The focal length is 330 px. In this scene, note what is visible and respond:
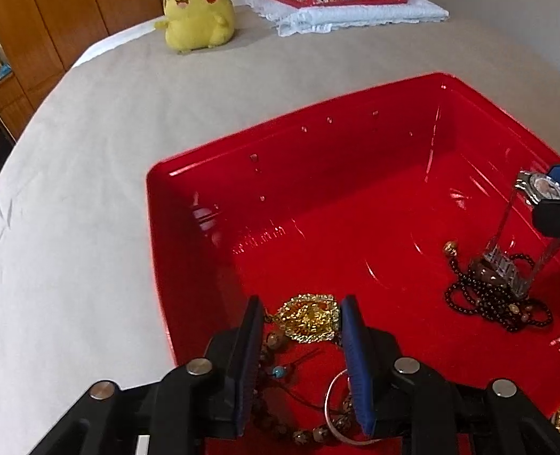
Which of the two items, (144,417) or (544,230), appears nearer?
(144,417)

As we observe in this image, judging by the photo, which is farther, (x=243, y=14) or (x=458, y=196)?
(x=243, y=14)

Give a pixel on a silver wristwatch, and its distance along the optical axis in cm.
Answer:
(542, 185), 12.0 cm

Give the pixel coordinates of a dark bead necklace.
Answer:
[500,300]

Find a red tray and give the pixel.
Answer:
[329,156]

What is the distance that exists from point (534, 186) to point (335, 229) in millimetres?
139

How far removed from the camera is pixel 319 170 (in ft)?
0.822

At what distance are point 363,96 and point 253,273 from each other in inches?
5.96

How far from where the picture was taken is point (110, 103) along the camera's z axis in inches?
17.23

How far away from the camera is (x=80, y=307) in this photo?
0.221 metres

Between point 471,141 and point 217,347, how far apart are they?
25.1cm

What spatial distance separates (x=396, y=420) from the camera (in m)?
0.065

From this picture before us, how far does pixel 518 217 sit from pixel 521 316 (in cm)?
8.9

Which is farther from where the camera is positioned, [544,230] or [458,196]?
[458,196]

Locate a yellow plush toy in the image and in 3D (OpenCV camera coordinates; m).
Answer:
[196, 12], at (-0.141, -0.342, 0.431)

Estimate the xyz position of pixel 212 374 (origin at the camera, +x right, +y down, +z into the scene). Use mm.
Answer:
(-18, 37, 76)

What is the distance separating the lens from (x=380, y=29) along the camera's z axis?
468 mm

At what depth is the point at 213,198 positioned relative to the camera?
9.40 inches

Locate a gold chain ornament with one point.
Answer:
(308, 319)

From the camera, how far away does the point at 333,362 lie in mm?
173

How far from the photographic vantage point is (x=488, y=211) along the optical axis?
217 mm

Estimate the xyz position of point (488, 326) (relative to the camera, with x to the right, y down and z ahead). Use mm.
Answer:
(128, 63, 167)
